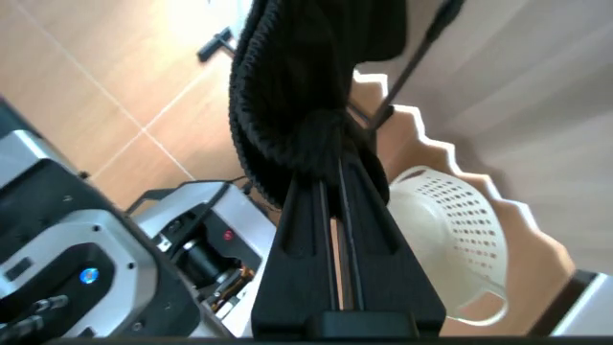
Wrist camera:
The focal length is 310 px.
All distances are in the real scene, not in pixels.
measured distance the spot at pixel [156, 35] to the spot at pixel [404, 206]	1.33 metres
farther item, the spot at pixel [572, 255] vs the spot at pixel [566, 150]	the spot at pixel [572, 255]
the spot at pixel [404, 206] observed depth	1.27 metres
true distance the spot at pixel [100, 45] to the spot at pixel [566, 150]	1.80 metres
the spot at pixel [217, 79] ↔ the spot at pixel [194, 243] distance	0.74 metres
